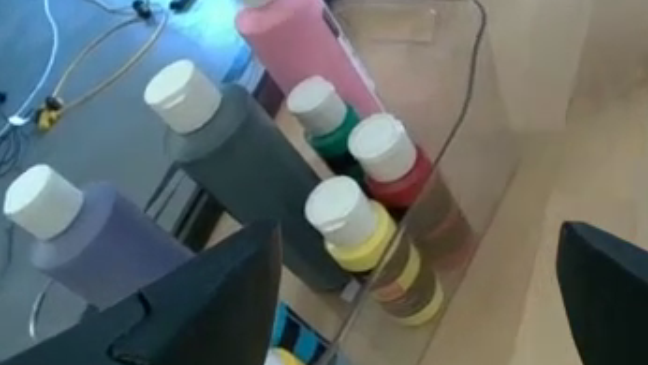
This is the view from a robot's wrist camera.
To keep a tool well away from the pink bottle at <287, 25>, on which side of the small red paint bottle at <412, 193> should it wait, right or left in the image?
right
Of the small red paint bottle at <412, 193> and the pink bottle at <287, 25>, how many sit further left in the photo than the pink bottle at <287, 25>: one or none?
none
